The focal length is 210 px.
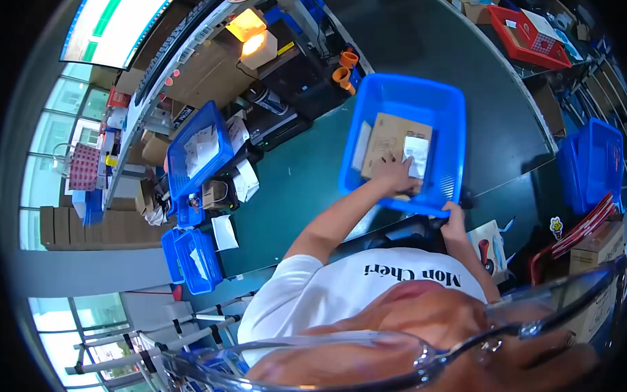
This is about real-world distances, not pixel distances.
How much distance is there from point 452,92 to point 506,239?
54.6 cm

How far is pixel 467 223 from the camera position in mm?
518

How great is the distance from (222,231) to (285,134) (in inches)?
23.30

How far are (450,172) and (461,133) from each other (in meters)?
0.131

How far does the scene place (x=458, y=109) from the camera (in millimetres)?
520

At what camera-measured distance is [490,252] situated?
0.491 meters

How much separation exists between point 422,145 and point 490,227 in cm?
36.1

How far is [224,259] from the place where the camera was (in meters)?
1.067

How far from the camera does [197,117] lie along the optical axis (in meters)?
0.945

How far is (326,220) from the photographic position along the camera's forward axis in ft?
1.452

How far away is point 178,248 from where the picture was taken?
109.6 centimetres

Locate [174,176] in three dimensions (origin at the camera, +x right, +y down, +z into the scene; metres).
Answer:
(-0.769, -0.113, 0.983)

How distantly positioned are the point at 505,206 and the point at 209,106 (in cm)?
134.7

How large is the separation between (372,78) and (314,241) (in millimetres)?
585

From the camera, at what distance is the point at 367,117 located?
659 millimetres

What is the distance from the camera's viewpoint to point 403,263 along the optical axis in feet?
0.951

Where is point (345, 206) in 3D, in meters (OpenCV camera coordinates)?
(0.071, 0.024, 0.464)

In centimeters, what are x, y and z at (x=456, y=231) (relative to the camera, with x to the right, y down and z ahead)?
(35.9, 8.7, 44.0)
